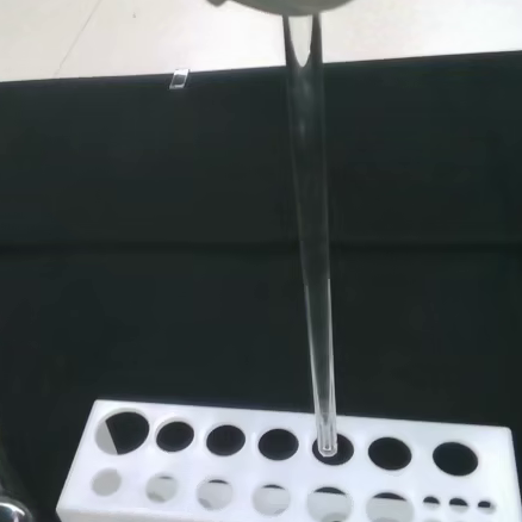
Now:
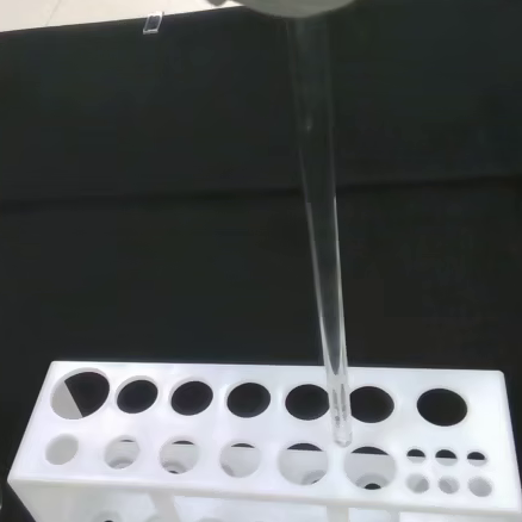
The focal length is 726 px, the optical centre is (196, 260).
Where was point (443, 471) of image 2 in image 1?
[456, 517]
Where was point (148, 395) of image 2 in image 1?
[183, 436]
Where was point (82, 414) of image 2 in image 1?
[120, 451]
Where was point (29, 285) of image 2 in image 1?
[61, 325]
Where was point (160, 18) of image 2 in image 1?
[186, 75]
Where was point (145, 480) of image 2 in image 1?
[185, 515]
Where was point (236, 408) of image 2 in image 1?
[267, 451]
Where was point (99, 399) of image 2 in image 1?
[137, 439]
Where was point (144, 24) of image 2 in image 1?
[171, 79]
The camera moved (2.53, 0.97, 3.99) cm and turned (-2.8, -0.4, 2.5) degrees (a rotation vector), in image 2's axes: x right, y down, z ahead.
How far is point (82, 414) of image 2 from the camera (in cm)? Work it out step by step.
In image 1: (120, 451)
Lens distortion: small
With the camera's turn undone = (120, 451) rotated by (2.8, 0.4, -2.5) degrees = (134, 416)
Parallax in x = 134 - 82 = 52 px
Pixels from centre = 134 - 196 = -62 px
Depth = (focal length * move right - pixels from centre * move ahead) / parallax = (726 * 2.53 - (-62) * 3.99) / 52 = (1836.78 - (-247.38)) / 52 = 2084.16 / 52 = 40.1 cm
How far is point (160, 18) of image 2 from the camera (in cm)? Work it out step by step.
In image 1: (186, 75)
Lens distortion: small
With the camera's turn undone = (186, 75) rotated by (2.8, 0.4, -2.5) degrees = (182, 37)
Parallax in x = 182 - 160 = 22 px
Pixels from centre = 182 - 196 = -14 px
Depth = (focal length * move right - pixels from centre * move ahead) / parallax = (726 * 2.53 - (-14) * 3.99) / 22 = (1836.78 - (-55.86)) / 22 = 1892.64 / 22 = 86.0 cm
